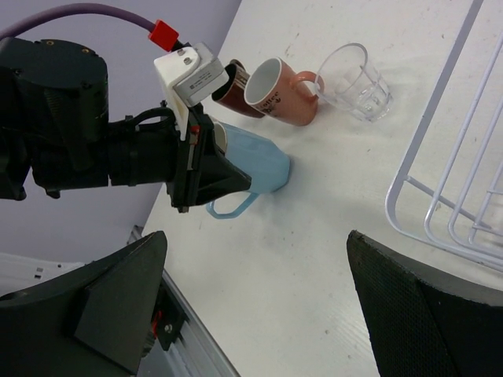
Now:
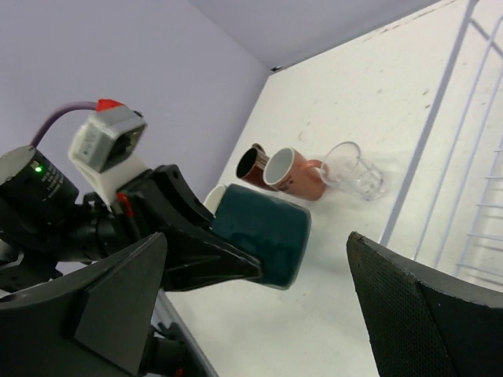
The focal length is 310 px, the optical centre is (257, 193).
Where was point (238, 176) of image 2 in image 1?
[214, 99]
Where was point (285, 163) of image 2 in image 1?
[270, 78]
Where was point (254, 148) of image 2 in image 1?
[233, 64]
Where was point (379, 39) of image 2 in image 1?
out of view
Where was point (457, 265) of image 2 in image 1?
[483, 193]
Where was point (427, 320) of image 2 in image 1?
on the gripper
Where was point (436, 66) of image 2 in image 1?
out of view
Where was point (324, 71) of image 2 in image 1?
out of view
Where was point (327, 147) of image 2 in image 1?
[320, 61]
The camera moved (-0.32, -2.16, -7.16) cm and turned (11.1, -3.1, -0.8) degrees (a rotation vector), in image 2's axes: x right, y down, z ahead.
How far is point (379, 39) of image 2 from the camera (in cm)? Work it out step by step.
In image 1: out of view, so can't triangulate
Depth by eye: about 56.9 cm
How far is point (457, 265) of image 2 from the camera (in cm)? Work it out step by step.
In image 1: (483, 193)
Lens distortion: small
With the camera's turn undone = (483, 193) rotated by (-11.1, 3.1, 0.8) degrees = (514, 259)
Parallax in x = 514 - 457 = 57 px
Pixels from centre = 514 - 257 = 257 px
Depth = (focal length * move right - pixels from centre * move ahead) / parallax = (310 * (-0.32) - 257 * (-7.16)) / 57 = (-99.2 - (-1840.12)) / 57 = 1740.92 / 57 = 30.5 cm
